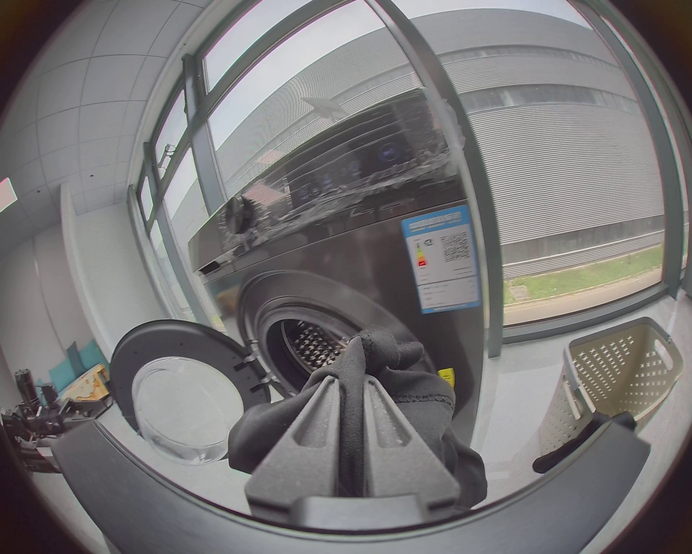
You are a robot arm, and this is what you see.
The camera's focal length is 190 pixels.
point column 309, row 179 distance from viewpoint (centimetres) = 20.0
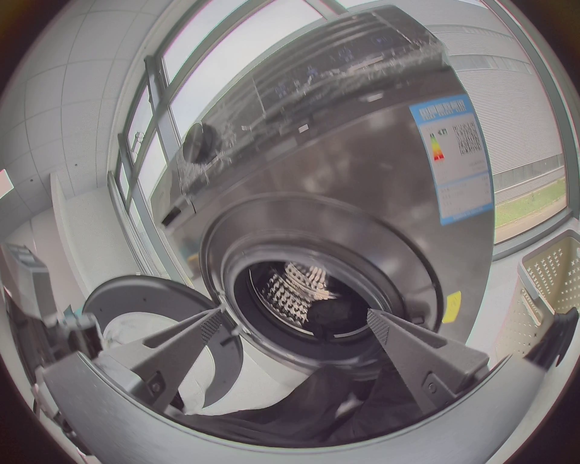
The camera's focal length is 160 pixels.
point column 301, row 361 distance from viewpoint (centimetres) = 31.8
